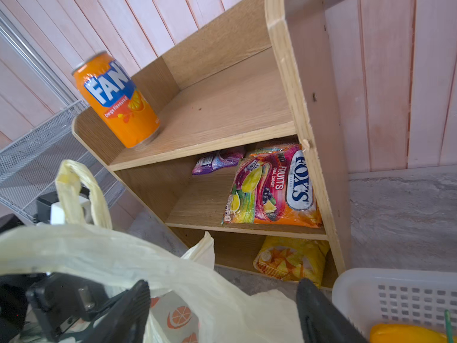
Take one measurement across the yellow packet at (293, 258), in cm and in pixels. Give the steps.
Real span ≈ 12.1 cm
Opposite edges: (259, 252), (324, 264)
Span in the image = √((324 - 259)² + (264 - 252)²) = 66 px
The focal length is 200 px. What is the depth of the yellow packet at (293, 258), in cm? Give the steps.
Depth = focal length · real span / span in the image = 200 · 12.1 / 66 = 36.7 cm
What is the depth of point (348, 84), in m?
0.39
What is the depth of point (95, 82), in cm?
24.5
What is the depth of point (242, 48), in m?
0.37
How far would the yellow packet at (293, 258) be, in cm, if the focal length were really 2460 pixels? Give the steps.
Depth = focal length · real span / span in the image = 2460 · 12.1 / 66 = 451.0 cm
